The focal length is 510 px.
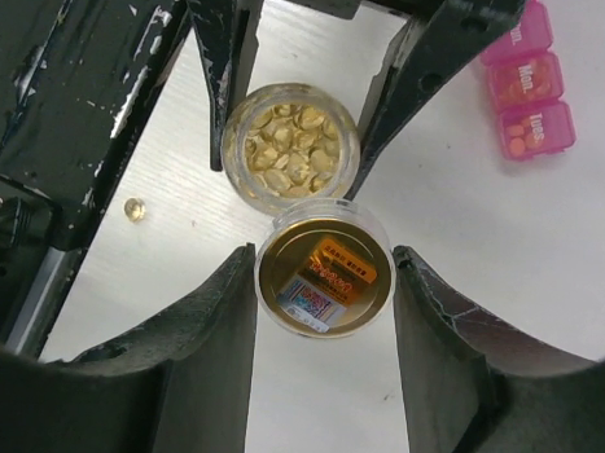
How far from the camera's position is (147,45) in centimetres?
30.6

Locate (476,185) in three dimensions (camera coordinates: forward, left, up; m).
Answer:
(0.300, -0.105, 0.025)

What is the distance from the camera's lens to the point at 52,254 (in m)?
0.321

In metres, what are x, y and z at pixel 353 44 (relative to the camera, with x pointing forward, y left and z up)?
(0.298, -0.031, 0.110)

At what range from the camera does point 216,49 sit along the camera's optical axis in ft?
0.564

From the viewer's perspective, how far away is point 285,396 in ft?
1.048

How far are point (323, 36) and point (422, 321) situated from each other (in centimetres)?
23.9

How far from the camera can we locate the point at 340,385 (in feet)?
1.037

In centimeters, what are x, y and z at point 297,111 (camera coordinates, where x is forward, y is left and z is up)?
(19.2, 0.2, 4.4)

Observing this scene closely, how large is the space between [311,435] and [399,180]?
0.548 ft

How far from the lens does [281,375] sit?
12.54 inches

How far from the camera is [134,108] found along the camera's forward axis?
0.311 meters

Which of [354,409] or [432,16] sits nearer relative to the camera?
[432,16]

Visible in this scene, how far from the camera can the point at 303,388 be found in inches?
12.52

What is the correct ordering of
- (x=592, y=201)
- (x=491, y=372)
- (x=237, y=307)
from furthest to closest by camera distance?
(x=592, y=201), (x=237, y=307), (x=491, y=372)

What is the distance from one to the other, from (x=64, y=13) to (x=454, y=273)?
0.931 ft

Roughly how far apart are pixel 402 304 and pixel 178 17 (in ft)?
0.817

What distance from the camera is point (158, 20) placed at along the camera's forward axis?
30.4 centimetres

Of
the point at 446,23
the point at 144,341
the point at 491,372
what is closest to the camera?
the point at 491,372

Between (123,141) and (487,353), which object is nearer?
(487,353)

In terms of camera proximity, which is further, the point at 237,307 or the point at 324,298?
the point at 324,298

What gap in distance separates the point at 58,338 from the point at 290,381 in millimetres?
147

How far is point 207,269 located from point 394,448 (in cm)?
16.0
